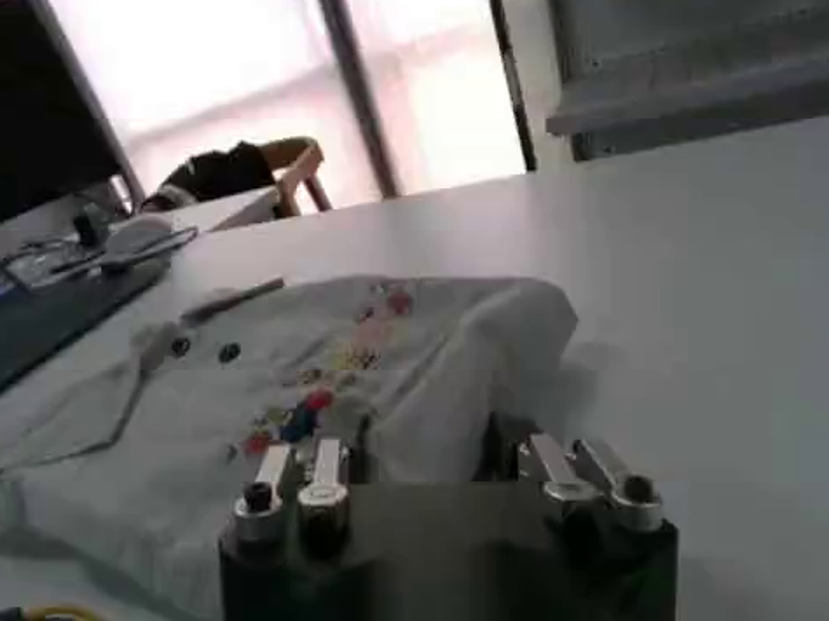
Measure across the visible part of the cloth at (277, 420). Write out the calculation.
Physical size ≈ 23.8 cm
Edges: (63, 540), (529, 281)
Apparent size = √((529 - 63)² + (540 - 281)²) = 533 px
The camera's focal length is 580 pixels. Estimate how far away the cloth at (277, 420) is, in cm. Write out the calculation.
Distance from the camera = focal length · physical size / apparent size = 580 · 23.8 / 533 = 25.9 cm
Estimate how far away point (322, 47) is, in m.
1.839
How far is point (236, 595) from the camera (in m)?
0.115
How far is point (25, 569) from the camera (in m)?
0.261
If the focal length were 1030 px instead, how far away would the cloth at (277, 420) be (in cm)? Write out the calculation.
Distance from the camera = focal length · physical size / apparent size = 1030 · 23.8 / 533 = 46.0 cm
